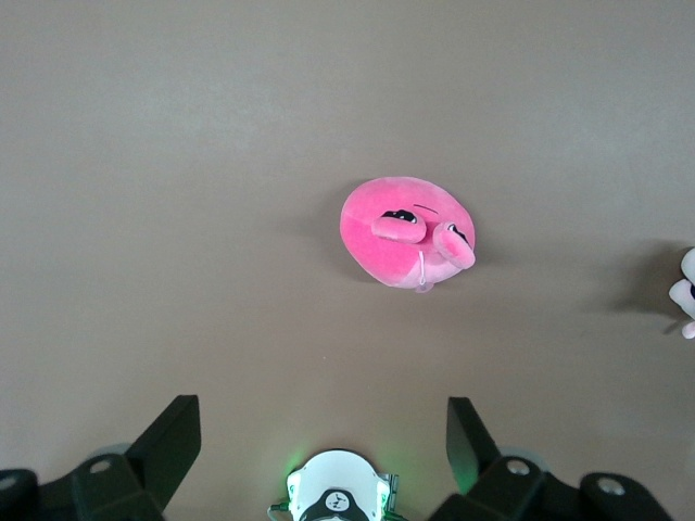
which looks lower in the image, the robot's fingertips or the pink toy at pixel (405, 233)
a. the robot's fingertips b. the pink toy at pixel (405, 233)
a. the robot's fingertips

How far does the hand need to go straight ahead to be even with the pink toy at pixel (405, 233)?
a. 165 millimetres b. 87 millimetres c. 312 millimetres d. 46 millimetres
c. 312 millimetres

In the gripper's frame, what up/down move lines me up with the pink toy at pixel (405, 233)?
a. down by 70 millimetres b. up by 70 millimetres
b. up by 70 millimetres

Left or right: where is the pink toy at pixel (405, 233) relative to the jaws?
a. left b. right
b. right

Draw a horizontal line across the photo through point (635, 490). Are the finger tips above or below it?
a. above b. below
a. above

